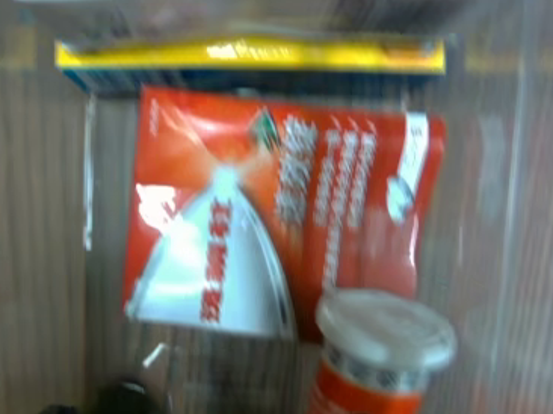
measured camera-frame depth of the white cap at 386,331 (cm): 12.0
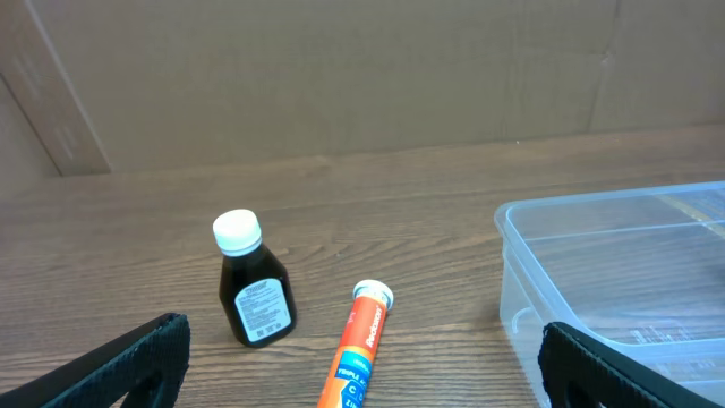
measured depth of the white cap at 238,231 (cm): 25.1
